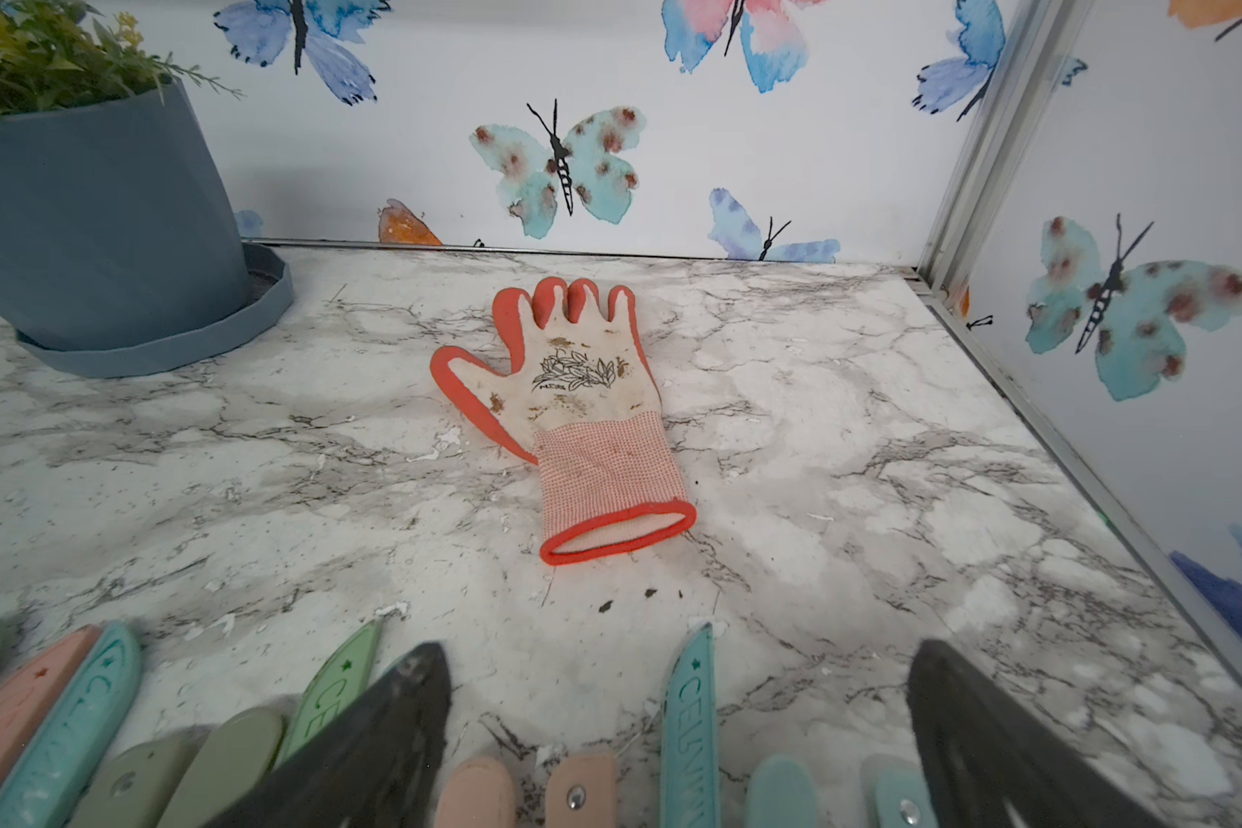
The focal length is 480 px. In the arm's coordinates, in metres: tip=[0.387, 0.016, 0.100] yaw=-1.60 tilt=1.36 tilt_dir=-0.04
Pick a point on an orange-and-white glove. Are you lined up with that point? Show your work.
Orange-and-white glove: at (572, 410)
Spot straight below the gripper: (651, 806)
Error right in the image ≈ -0.049 m
Error up in the image ≈ 0.155 m
Image right, in the arm's axes = (cos(yaw), sin(yaw)) = (cos(-1.60), sin(-1.60)) = (-0.029, -1.000)
Image up, in the arm's axes = (-sin(yaw), cos(yaw)) = (1.000, -0.029)
Move = error right × image right + error up × image up = -0.049 × (-0.029, -1.000) + 0.155 × (1.000, -0.029) = (0.156, 0.045) m
Goal = tip + move = (0.387, 0.016) + (0.156, 0.045) = (0.543, 0.061) m
Distance to move = √(0.156² + 0.045²) = 0.162 m
Lined up (within 0.02 m)? 0.162 ≥ 0.02, so no
